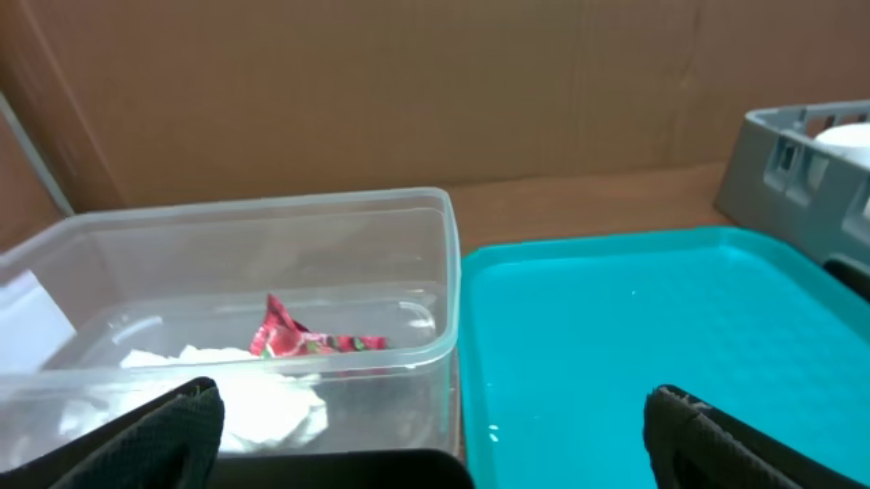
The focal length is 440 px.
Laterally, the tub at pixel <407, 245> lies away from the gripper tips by 0.025 meters left.
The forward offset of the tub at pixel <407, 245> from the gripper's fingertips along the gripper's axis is 0.263 meters.
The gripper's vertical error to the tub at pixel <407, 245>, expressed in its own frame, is 0.091 meters down.
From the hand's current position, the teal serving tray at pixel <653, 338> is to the right.
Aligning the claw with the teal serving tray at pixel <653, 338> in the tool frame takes 0.162 meters right and 0.135 meters down.
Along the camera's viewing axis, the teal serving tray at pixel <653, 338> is 0.328 meters out.
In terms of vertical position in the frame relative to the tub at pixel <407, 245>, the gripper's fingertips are further down.
